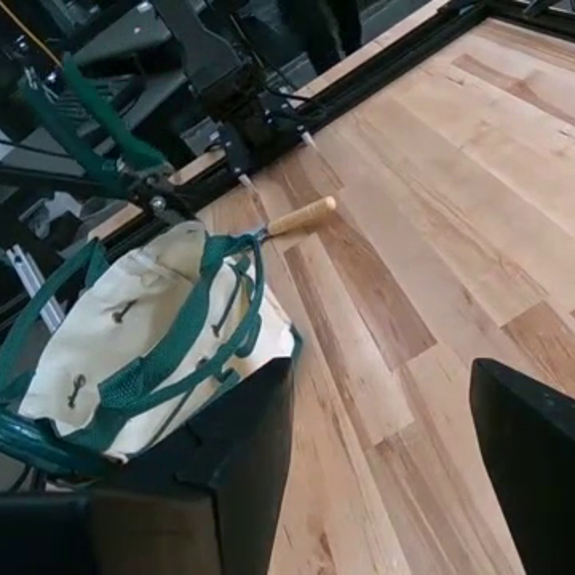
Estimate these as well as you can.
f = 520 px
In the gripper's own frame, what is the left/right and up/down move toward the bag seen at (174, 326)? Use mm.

left 115 mm / down 79 mm

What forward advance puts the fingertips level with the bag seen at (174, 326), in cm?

19.5 cm

